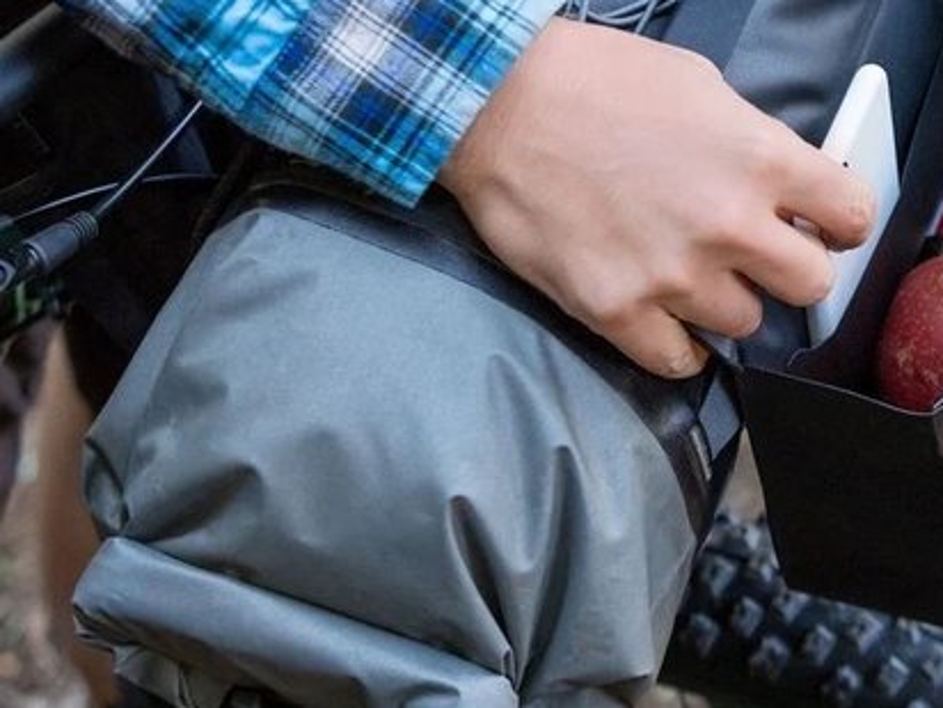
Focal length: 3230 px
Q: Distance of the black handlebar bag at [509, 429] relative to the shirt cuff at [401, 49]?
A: around 0.16 m
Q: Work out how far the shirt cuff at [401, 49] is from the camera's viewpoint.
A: around 1.28 m
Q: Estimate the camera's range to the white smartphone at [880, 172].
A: around 1.41 m
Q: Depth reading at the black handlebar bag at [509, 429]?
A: around 1.27 m
